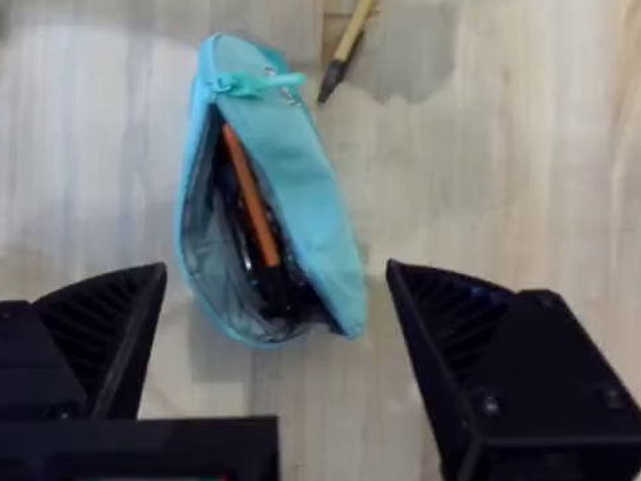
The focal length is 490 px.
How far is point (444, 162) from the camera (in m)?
0.385
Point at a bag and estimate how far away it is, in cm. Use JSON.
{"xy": [248, 106], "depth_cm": 31.0}
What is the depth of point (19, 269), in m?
0.404
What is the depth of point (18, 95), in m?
0.406
